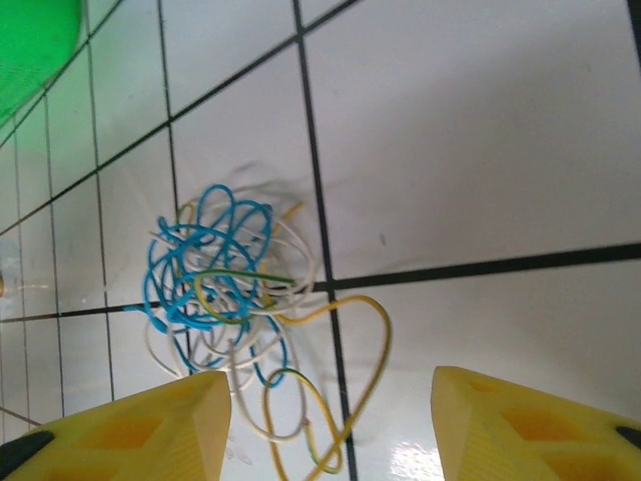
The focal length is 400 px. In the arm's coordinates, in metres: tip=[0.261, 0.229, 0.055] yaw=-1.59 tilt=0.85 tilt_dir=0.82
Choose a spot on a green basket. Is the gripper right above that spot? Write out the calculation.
Green basket: at (38, 29)
Where the gripper would land: (416, 357)
Offset right in the image ~ -0.260 m
Offset up in the image ~ 0.201 m
Image right, in the arm's axes = (cos(yaw), sin(yaw)) = (cos(-1.59), sin(-1.59)) = (-0.019, -1.000)
Image up, in the arm's axes = (-sin(yaw), cos(yaw)) = (1.000, -0.019)
Move = offset right * image right + offset up * image up = -0.260 * (-0.019, -1.000) + 0.201 * (1.000, -0.019) = (0.206, 0.256) m
Goal = tip + move = (0.261, 0.229) + (0.206, 0.256) = (0.467, 0.485) m
Length of the move = sqrt(0.206**2 + 0.256**2) = 0.329 m
Lined up (within 0.02 m)? 0.329 >= 0.02, so no
